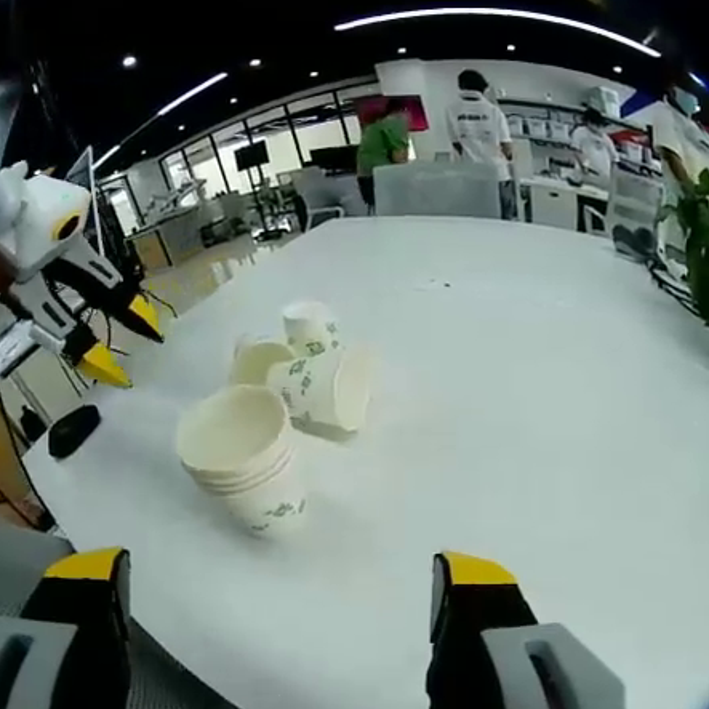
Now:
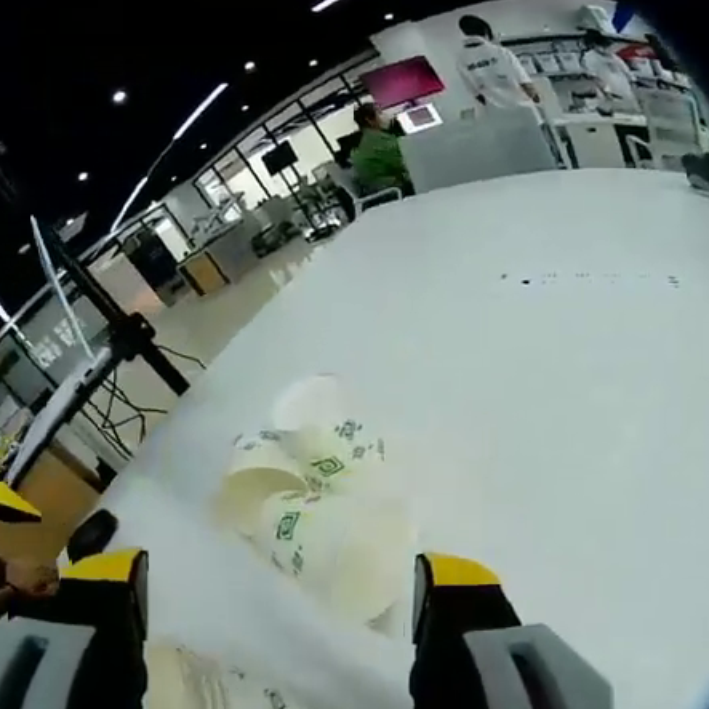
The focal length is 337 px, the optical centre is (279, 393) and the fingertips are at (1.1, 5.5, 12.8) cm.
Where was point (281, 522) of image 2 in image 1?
[291, 367]
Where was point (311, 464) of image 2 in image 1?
[305, 345]
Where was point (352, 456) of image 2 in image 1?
[331, 346]
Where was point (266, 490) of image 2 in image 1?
[272, 359]
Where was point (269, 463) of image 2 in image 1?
[278, 340]
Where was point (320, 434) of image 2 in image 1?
[315, 325]
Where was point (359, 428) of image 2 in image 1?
[336, 331]
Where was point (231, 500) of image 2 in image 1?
[242, 367]
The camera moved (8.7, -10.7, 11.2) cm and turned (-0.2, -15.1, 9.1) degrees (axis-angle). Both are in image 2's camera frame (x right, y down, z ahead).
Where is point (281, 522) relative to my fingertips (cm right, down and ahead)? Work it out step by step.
In image 1: (291, 367)
Lens distortion: small
With the camera's turn undone = (291, 367) rotated by (0.2, 15.1, -9.1) degrees = (378, 356)
Shift in y = 356 - 522 = -166 px
Pixels from centre = 356 - 393 = -37 px
Depth = (focal length * move down - pixels from centre * move ahead) / shift = (337 * (-10.7) - (-37) * 11.2) / (-166) = (-3605.9 - (-414.4)) / (-166) = -3191.5 / (-166) = 19.2 cm
Right of the camera ≈ 0.1 cm
Down from the camera ≈ 7.8 cm
From the fingertips = (right, down, depth) - fingertips = (0.1, 7.8, 19.2) - (1.1, 5.5, 12.8) = (-1.0, 2.3, 6.4) cm
Would closing now pinch that exact spot? no
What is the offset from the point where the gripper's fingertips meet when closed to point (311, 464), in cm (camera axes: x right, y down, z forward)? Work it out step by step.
In image 1: (305, 345)
Lens distortion: small
With the camera's turn undone = (305, 345) rotated by (0.2, 15.1, -9.1) degrees = (389, 330)
Shift in y = 330 - 464 = -134 px
Pixels from centre = 330 - 393 = -63 px
Depth = (focal length * move down - pixels from centre * move ahead) / shift = (337 * (-10.7) - (-63) * 11.2) / (-134) = (-3605.9 - (-705.6)) / (-134) = -2900.3 / (-134) = 21.6 cm
Right of the camera ≈ 2.0 cm
Down from the camera ≈ 4.7 cm
From the fingertips = (right, down, depth) - fingertips = (2.0, 4.7, 21.6) - (1.1, 5.5, 12.8) = (0.9, -0.8, 8.8) cm
Would closing now pinch that exact spot? no
